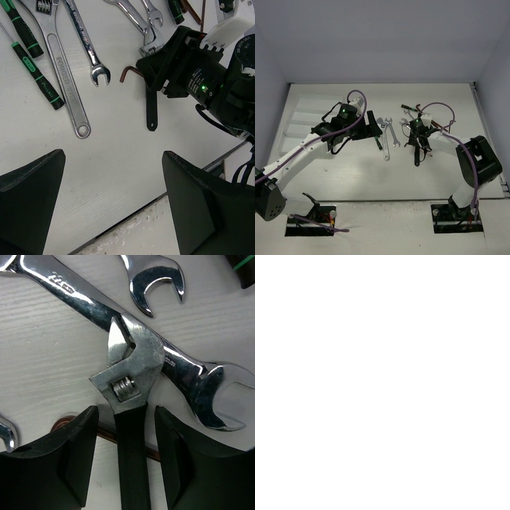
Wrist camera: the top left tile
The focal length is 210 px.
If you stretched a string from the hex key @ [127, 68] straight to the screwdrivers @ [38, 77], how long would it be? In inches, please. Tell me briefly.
Measured in 3D, the distance from the hex key @ [127, 68] to the screwdrivers @ [38, 77] is 6.0 in.
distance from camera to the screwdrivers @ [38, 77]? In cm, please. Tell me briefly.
The screwdrivers @ [38, 77] lies at roughly 27.0 cm from the camera.
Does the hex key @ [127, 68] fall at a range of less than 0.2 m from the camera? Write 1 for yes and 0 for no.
0
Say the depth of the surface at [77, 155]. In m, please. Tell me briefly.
The estimated depth of the surface at [77, 155] from the camera is 0.328 m.
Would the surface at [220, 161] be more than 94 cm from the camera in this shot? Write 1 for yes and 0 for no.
0
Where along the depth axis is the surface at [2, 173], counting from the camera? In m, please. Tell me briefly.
In camera coordinates, the surface at [2, 173] has a depth of 0.268 m.
